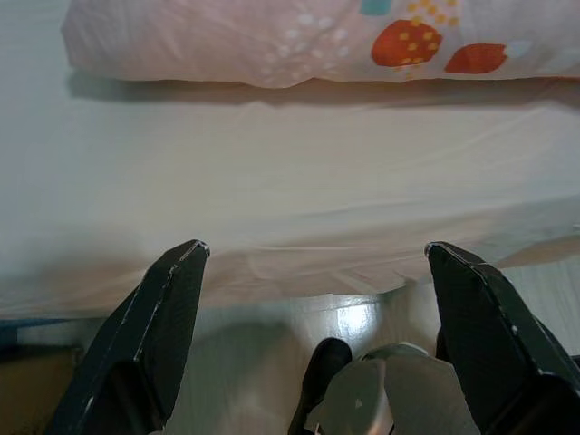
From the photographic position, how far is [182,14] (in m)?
0.22

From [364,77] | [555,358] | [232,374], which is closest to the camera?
[555,358]

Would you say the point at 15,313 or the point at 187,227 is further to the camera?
the point at 15,313

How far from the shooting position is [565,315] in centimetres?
70.2

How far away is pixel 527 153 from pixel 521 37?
0.10m

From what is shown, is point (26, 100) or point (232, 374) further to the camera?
point (232, 374)

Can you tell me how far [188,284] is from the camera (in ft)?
0.31

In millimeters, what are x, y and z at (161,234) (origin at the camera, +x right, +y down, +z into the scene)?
(-98, 16, 277)

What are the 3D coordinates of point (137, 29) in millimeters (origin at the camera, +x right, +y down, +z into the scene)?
(-98, -117, 233)

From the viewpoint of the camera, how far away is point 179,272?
0.09m

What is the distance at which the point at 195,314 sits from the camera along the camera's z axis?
0.10 metres

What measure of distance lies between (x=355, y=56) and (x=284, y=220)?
0.12 metres

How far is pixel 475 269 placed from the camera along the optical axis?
0.287 feet

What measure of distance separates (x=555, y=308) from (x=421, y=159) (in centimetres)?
63.6

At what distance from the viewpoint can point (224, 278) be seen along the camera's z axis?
12.43 inches

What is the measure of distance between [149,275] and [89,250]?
0.754 ft

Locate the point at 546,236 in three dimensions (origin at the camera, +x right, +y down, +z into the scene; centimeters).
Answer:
(22.5, 2.0, 31.7)

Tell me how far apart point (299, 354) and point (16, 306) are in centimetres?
44.0

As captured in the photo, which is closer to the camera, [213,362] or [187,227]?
[187,227]

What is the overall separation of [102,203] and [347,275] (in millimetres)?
224

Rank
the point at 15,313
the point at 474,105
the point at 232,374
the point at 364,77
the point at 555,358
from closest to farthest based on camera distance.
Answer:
the point at 555,358
the point at 364,77
the point at 474,105
the point at 15,313
the point at 232,374

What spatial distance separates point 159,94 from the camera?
298 mm

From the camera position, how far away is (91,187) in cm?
28.5
